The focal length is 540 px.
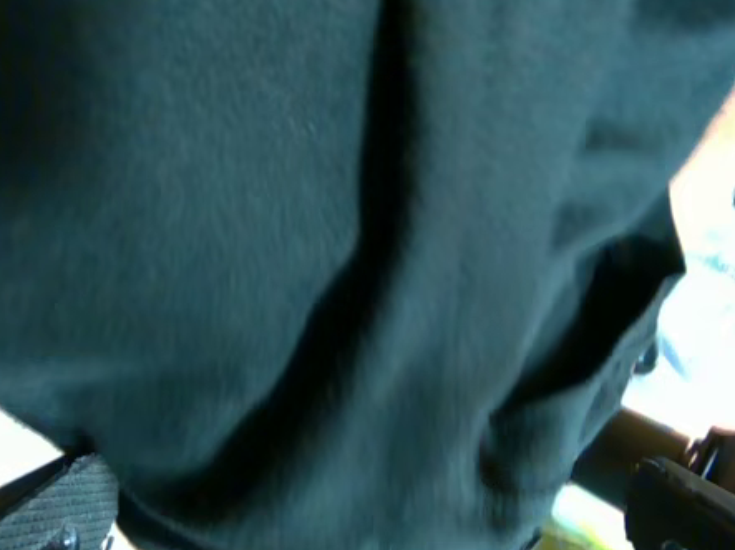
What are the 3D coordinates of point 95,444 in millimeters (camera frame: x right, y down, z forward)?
(-47, 29, 93)

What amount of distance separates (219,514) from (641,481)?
76 mm

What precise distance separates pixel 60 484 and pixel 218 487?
1.15 inches

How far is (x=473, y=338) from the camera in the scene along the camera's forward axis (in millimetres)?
115

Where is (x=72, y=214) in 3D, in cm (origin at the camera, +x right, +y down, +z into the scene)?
(-4.2, -0.9, 7.8)

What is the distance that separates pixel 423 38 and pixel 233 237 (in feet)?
0.150

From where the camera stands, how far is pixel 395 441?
0.370 feet

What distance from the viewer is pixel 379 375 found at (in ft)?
0.344

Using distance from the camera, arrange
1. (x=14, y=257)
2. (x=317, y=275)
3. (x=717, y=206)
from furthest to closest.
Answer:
(x=717, y=206)
(x=317, y=275)
(x=14, y=257)

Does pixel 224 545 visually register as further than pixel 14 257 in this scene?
Yes

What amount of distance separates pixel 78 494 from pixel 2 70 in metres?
0.063

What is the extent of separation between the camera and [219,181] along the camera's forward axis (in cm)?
8.5

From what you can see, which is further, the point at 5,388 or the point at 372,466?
the point at 372,466

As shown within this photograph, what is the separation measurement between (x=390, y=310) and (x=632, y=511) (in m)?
0.055

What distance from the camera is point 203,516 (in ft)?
0.328

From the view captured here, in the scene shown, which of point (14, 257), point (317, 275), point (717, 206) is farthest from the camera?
point (717, 206)

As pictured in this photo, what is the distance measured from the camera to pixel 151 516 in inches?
4.04

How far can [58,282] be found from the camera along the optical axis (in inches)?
3.18

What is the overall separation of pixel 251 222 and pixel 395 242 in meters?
0.027

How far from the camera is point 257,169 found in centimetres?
8.8

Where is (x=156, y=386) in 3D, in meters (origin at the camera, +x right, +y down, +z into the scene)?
(-0.036, 0.019, 0.093)

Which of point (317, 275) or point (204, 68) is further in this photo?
point (317, 275)

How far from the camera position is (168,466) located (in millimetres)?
99
